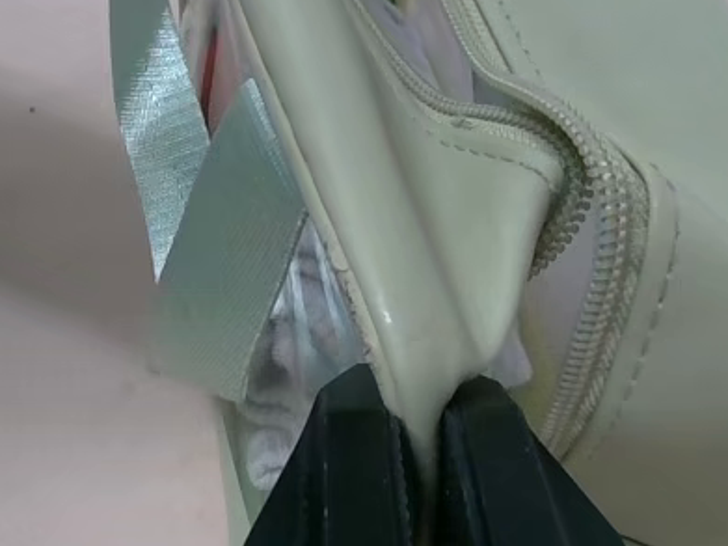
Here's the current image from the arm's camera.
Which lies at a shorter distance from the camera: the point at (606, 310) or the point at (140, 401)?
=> the point at (606, 310)
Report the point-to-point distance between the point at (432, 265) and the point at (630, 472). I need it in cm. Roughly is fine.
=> 5 centimetres
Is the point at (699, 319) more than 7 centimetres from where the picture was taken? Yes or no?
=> yes
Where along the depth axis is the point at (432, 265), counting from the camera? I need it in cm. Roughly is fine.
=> 9 centimetres
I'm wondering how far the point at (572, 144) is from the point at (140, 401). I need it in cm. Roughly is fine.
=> 16 centimetres
